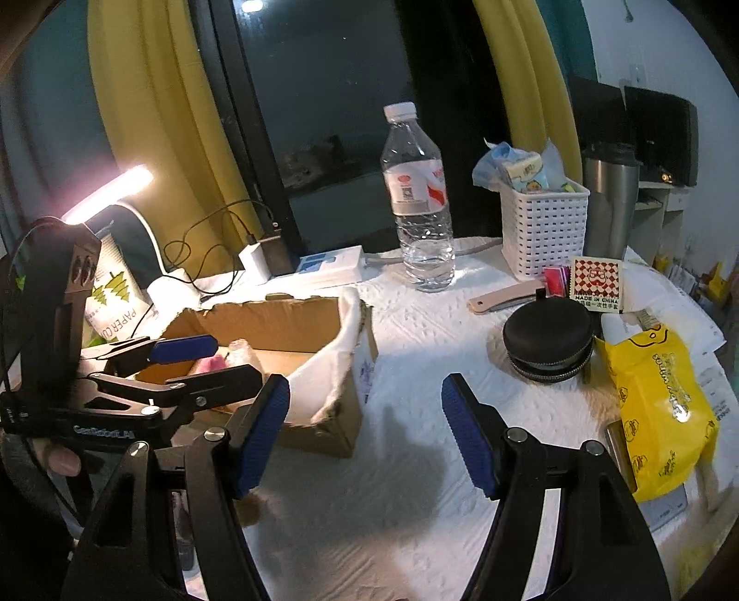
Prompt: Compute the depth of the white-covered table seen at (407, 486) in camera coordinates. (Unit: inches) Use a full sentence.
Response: The range from the camera to the white-covered table seen at (407, 486) is 6.8 in.

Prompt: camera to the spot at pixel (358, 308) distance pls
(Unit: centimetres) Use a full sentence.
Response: The spot at pixel (358, 308) appears at a camera distance of 22.5 cm.

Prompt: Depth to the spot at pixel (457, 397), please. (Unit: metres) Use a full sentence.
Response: From the viewpoint of this photo, the spot at pixel (457, 397) is 0.099 m away.

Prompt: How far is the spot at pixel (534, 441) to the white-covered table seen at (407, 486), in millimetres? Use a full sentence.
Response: The segment joining the spot at pixel (534, 441) and the white-covered table seen at (407, 486) has a length of 138 mm.

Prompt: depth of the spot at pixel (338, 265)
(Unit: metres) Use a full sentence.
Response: The depth of the spot at pixel (338, 265) is 0.412 m.

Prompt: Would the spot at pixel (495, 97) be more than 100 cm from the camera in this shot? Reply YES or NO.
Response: NO

